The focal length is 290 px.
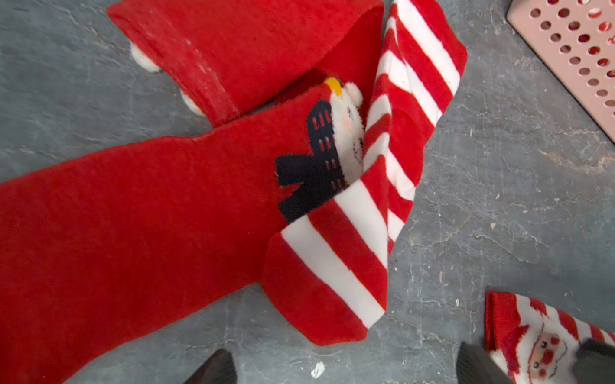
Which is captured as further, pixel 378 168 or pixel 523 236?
pixel 523 236

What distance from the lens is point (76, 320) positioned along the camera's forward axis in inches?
5.16

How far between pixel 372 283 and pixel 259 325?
0.063 meters

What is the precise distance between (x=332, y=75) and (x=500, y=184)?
162 mm

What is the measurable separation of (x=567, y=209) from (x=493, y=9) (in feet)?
0.622

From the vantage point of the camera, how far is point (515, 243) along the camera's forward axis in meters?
0.218

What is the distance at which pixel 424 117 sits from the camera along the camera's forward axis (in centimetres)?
20.1

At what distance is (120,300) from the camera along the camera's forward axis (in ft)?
0.450

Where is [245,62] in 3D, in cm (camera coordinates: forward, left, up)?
(15.7, 3.0, 6.2)

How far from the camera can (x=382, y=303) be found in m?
0.158

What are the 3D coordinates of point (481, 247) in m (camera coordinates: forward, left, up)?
(0.207, -0.134, -0.040)

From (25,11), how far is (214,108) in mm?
91

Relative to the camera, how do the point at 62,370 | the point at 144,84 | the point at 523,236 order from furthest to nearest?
the point at 523,236 > the point at 144,84 > the point at 62,370

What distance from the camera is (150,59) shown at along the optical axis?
158 mm

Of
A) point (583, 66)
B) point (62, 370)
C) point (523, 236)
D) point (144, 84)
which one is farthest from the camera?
point (583, 66)

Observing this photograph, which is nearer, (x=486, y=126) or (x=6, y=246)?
(x=6, y=246)

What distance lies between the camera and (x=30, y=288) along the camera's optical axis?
0.129 metres

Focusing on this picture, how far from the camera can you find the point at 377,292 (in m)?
0.155

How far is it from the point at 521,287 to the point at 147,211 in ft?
0.860

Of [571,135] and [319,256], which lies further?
[571,135]

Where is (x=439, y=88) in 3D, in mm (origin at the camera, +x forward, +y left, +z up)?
(209, -99, 72)

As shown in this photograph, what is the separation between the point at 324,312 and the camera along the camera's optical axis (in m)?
0.152

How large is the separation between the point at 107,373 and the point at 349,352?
4.53 inches
